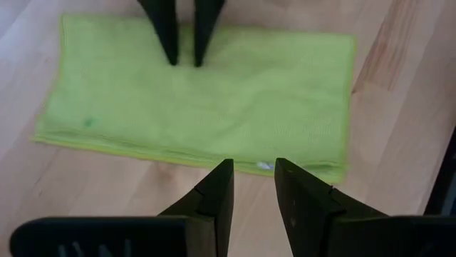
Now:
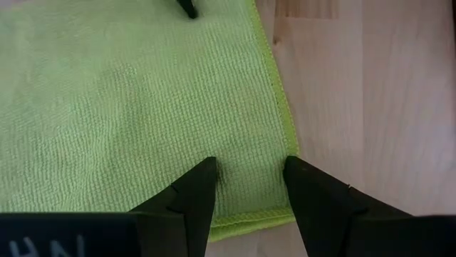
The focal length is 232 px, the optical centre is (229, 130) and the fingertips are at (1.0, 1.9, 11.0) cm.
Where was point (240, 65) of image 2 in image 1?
[329, 100]
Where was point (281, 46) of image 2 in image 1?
[355, 95]
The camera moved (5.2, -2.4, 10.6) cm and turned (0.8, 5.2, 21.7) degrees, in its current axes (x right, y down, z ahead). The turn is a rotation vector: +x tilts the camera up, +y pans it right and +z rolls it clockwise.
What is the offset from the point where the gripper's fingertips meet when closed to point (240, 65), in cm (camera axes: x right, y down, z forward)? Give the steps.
Same point in image 1: (329, 100)
Lens distortion: small
Corrected for the turn = (329, 100) rotated by (-0.8, -5.2, -21.7) degrees = (288, 74)
Parallax in x = 288 - 240 = 48 px
Pixels from centre = 288 - 229 = 59 px
Depth = (focal length · move right - pixels from centre · move ahead) / parallax = (232 · 5.2 - 59 · 10.6) / 48 = (1206.4 - 625.4) / 48 = 581 / 48 = 12.1 cm
Right of the camera = (x - centre x) · depth / focal length = (240 - 229) · 12.1 / 232 = 0.6 cm
Down from the camera = (y - centre y) · depth / focal length = (65 - 130) · 12.1 / 232 = -3.4 cm
From the fingertips = (right, down, depth) - fingertips = (0.6, -3.4, 12.1) - (1.0, 1.9, 11.0) = (-0.4, -5.3, 1.1) cm
Between the fingers? no
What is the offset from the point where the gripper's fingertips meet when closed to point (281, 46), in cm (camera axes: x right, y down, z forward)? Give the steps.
Same point in image 1: (355, 95)
Lens distortion: small
Corrected for the turn = (355, 95) rotated by (-0.8, -5.2, -21.7) degrees = (309, 61)
Parallax in x = 309 - 281 = 28 px
Pixels from centre = 309 - 229 = 80 px
Depth = (focal length · move right - pixels from centre · move ahead) / parallax = (232 · 5.2 - 80 · 10.6) / 28 = (1206.4 - 848) / 28 = 358.4 / 28 = 12.8 cm
Right of the camera = (x - centre x) · depth / focal length = (281 - 229) · 12.8 / 232 = 2.9 cm
Down from the camera = (y - centre y) · depth / focal length = (46 - 130) · 12.8 / 232 = -4.6 cm
From the fingertips = (right, down, depth) - fingertips = (2.9, -4.6, 12.8) - (1.0, 1.9, 11.0) = (1.9, -6.5, 1.8) cm
Between the fingers? no
